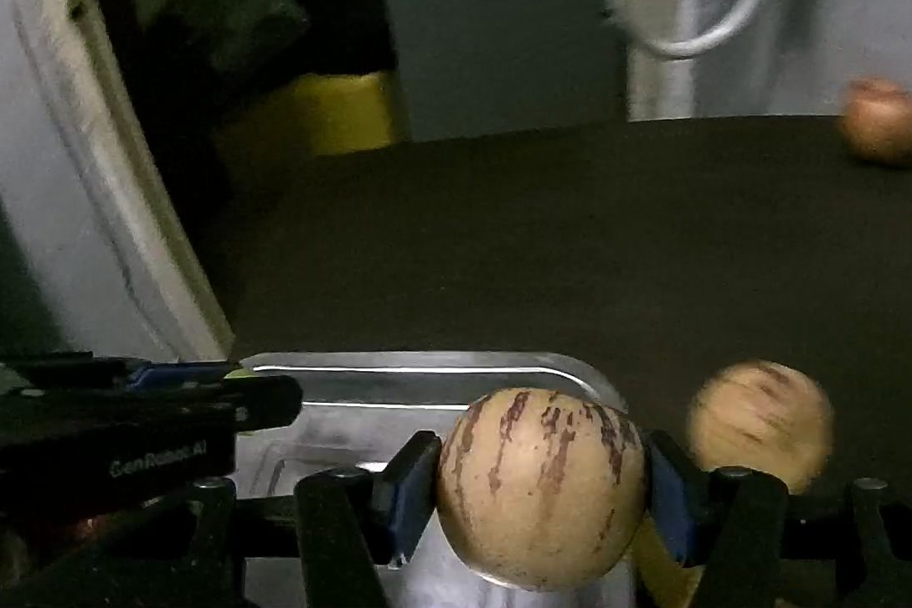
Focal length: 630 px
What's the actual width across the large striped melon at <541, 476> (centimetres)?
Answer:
It measures about 4.3 cm.
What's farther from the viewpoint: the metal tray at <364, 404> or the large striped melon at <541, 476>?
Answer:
The metal tray is deeper.
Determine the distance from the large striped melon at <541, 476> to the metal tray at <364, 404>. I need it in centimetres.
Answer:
I get 18.5 cm.
